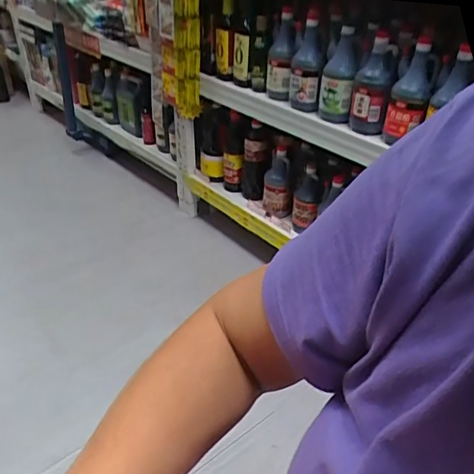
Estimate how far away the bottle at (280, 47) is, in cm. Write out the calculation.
Endpoints: (286, 6), (275, 99)
True span ≈ 25.3 cm
Apparent span = √((286 - 275)² + (99 - 6)²) = 94 px
Focal length ≈ 480 px
Depth = focal length × true span / apparent span = 480 × 25.3 / 94 = 129.2 cm
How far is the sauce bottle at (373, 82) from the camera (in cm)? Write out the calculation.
Endpoints: (385, 30), (361, 134)
True span ≈ 24.3 cm
Apparent span = √((385 - 361)² + (134 - 30)²) = 107 px
Depth = focal length × true span / apparent span = 480 × 24.3 / 107 = 109.0 cm
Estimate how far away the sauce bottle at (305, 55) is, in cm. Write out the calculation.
Endpoints: (311, 7), (303, 112)
True span ≈ 26.4 cm
Apparent span = √((311 - 303)² + (112 - 7)²) = 105 px
Depth = focal length × true span / apparent span = 480 × 26.4 / 105 = 120.7 cm
